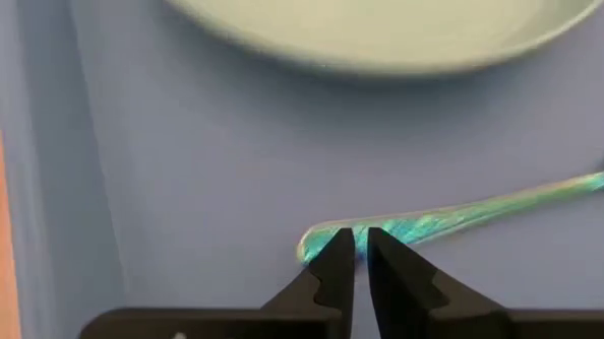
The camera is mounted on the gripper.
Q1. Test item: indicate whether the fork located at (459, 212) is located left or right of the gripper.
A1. right

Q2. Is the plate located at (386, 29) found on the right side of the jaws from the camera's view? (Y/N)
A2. Y

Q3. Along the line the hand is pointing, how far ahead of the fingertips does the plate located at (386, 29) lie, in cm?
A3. 8.1cm

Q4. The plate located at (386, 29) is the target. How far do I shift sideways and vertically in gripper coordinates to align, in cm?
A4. right 1.9cm, up 7.0cm

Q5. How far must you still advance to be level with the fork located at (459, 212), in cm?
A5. 2.3cm

